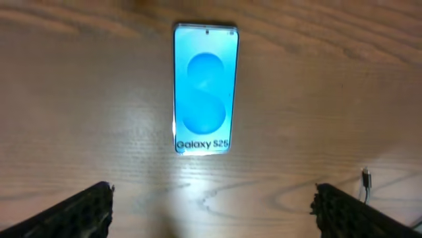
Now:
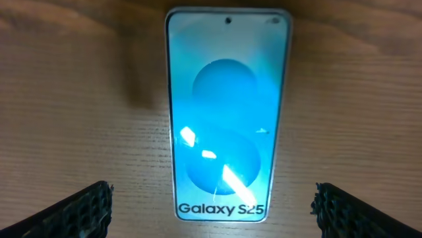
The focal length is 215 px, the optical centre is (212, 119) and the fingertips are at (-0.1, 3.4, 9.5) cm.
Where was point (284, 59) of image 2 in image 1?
[236, 53]
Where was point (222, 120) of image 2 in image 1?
[203, 88]
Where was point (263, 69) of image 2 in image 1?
[226, 58]
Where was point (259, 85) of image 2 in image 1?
[223, 67]
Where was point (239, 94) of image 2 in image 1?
[213, 72]
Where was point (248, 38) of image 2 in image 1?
[217, 41]
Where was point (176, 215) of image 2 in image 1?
[175, 150]
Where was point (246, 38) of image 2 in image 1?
[217, 41]
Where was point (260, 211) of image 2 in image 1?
[226, 144]
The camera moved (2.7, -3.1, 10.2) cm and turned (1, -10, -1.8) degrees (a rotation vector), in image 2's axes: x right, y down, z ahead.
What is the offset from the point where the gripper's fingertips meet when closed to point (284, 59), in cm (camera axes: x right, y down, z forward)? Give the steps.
Same point in image 1: (236, 53)
Lens distortion: small
Without the rotation = (236, 53) rotated by (-1, 10, 1.8) degrees = (277, 56)
Disparity in x = 277 - 284 = -7 px, too small to triangulate
Estimated depth ≈ 12.2 cm
Right of the camera = (x - centre x) × depth / focal length = (284 - 212) × 12.2 / 215 = 4.1 cm
Down from the camera = (y - centre y) × depth / focal length = (59 - 119) × 12.2 / 215 = -3.4 cm
From the fingertips = (right, down, depth) - fingertips = (4.1, -3.4, 12.2) - (-0.1, 3.4, 9.5) = (4.2, -6.8, 2.7) cm
Is that point where the fingertips would close? no
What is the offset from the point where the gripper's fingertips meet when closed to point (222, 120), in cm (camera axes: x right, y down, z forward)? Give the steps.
Same point in image 1: (203, 88)
Lens distortion: small
Without the rotation = (203, 88) rotated by (-1, 10, 1.8) degrees = (242, 92)
Disparity in y = 92 - 120 = -28 px
Pixels from centre = 92 - 119 = -27 px
Depth = (focal length × move down - pixels from centre × move ahead) / disparity = (215 × (-3.1) - (-27) × 10.2) / (-28) = (-666.5 - (-275.4)) / (-28) = -391.1 / (-28) = 14.0 cm
Right of the camera = (x - centre x) × depth / focal length = (222 - 212) × 14.0 / 215 = 0.7 cm
Down from the camera = (y - centre y) × depth / focal length = (120 - 119) × 14.0 / 215 = 0.1 cm
From the fingertips = (right, down, depth) - fingertips = (0.7, 0.1, 14.0) - (-0.1, 3.4, 9.5) = (0.8, -3.3, 4.5) cm
Is that point where the fingertips would close? no
